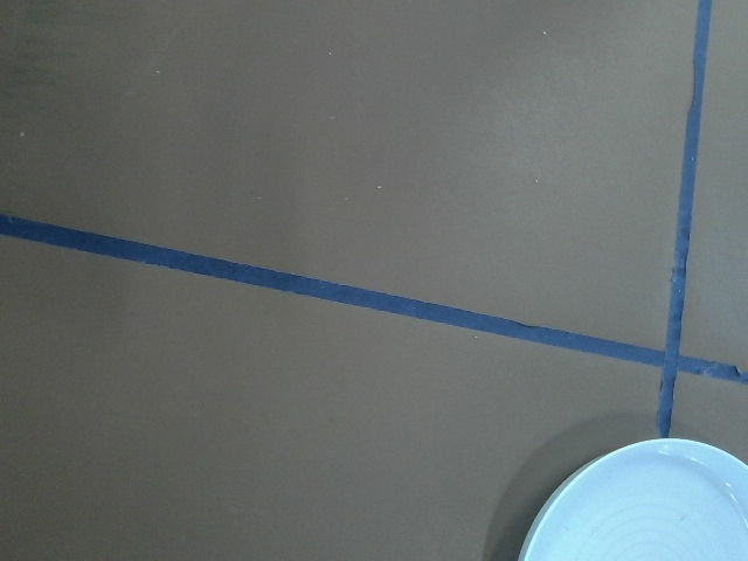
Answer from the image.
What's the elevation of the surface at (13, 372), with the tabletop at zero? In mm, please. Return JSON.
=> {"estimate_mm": 0}
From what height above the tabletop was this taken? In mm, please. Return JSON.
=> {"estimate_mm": 295}
